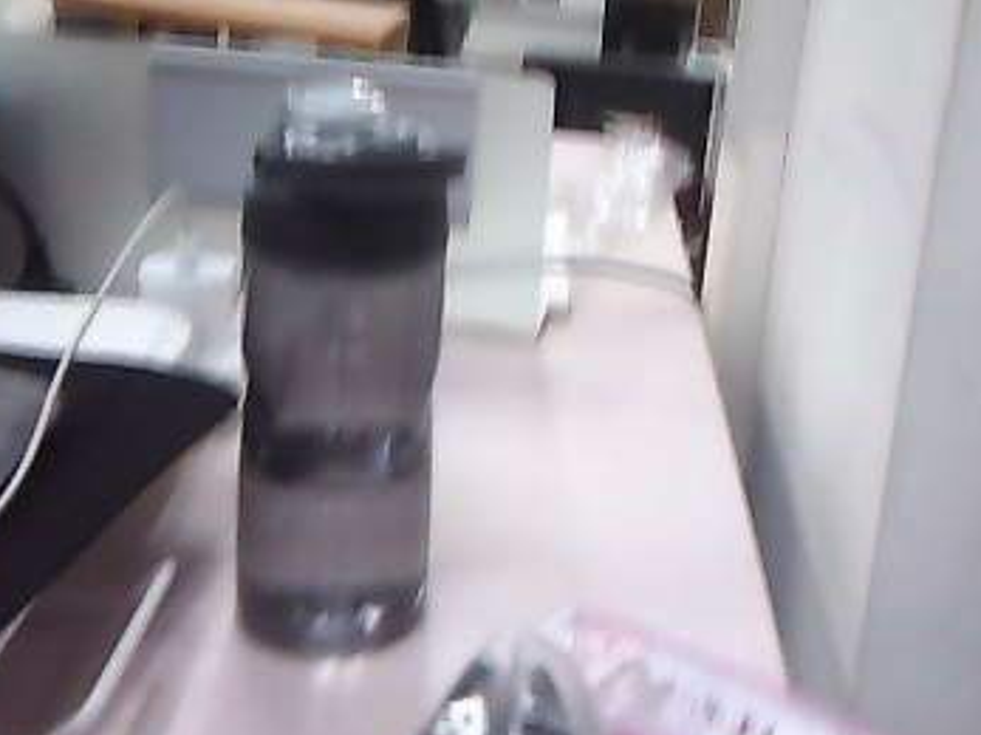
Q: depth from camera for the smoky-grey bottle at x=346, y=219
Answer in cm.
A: 42.2 cm
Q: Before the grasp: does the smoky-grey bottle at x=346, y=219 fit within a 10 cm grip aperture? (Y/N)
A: Y
